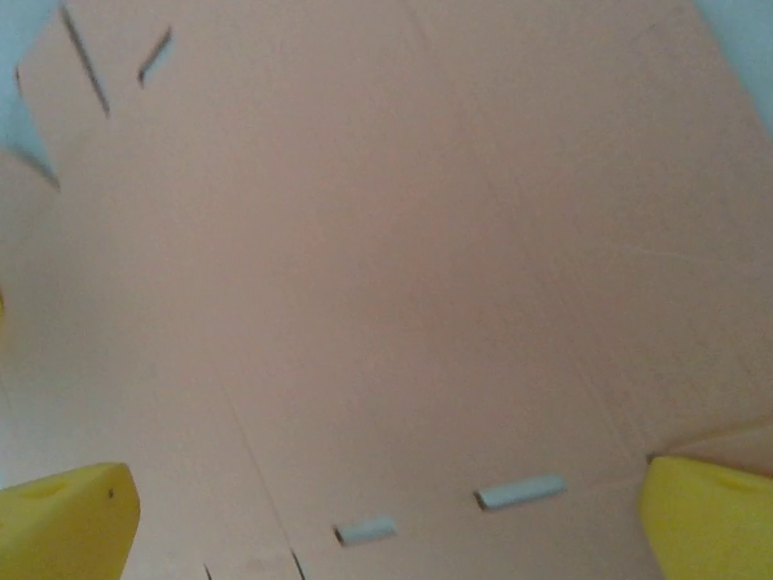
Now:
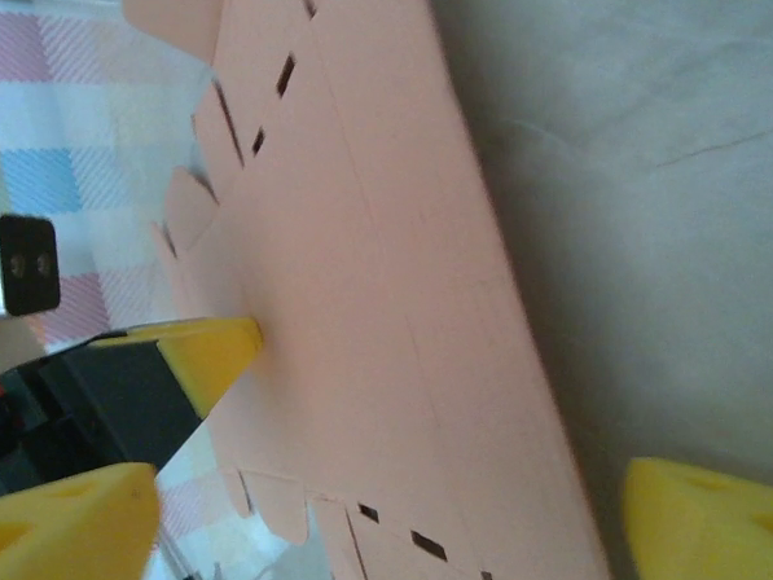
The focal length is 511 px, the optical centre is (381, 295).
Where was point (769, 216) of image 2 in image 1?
out of view
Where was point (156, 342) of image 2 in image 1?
moved
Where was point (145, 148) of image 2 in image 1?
out of view
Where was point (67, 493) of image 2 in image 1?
on the gripper
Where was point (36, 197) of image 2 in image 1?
out of view
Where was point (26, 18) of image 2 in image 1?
out of view
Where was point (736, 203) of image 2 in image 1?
out of view
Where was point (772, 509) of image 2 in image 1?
on the gripper
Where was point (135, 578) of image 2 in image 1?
on the gripper
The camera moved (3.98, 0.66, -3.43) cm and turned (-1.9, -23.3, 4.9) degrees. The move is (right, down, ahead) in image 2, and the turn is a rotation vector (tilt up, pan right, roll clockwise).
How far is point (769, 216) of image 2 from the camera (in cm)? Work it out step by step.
Match in image 1: out of view, so can't triangulate
Estimated depth ~ 7.4 cm
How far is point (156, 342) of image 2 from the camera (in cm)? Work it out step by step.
Match in image 1: it moved, so can't triangulate
Estimated depth ~ 19.1 cm
